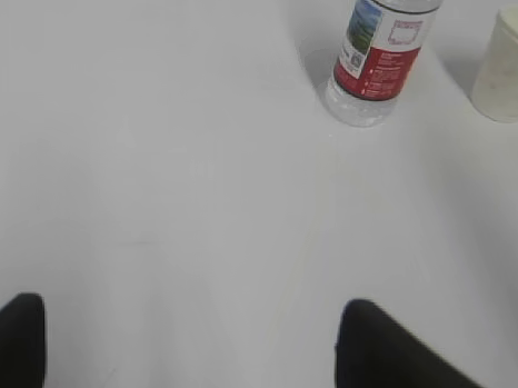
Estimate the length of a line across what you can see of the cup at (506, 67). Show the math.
Real size ≈ 10.1 cm
Endpoints: (506, 7), (506, 122)
Size in pixels = 122 − 7 = 115 px
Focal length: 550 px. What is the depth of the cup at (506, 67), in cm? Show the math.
Distance from the camera = focal length × real size / size in pixels = 550 × 10.1 / 115 = 48.3 cm
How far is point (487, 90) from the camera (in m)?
0.489
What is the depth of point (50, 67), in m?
0.522
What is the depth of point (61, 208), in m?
0.414
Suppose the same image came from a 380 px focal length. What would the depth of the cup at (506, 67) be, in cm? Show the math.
Distance from the camera = focal length × real size / size in pixels = 380 × 10.1 / 115 = 33.4 cm
